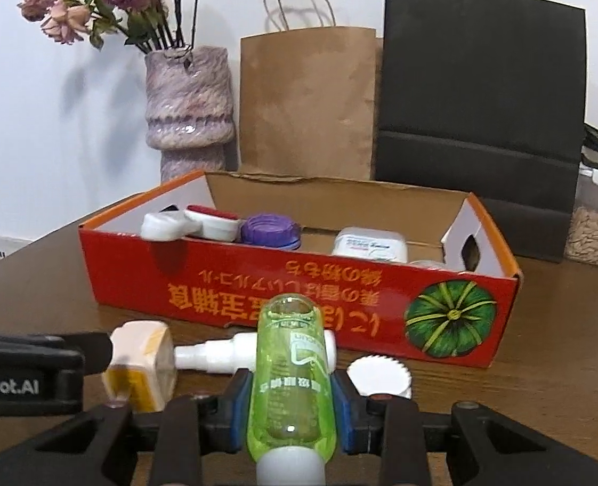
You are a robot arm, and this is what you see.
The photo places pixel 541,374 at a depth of 229 millimeters.
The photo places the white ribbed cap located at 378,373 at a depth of 213 millimeters.
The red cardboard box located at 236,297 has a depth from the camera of 265 millimeters.
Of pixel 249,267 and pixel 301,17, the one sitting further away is pixel 301,17.
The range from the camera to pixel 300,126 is 512 millimeters.
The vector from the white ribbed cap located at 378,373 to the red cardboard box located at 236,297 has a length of 108 millimeters.
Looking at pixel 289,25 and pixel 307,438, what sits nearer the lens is pixel 307,438.
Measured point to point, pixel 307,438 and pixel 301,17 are 577 millimeters apart.
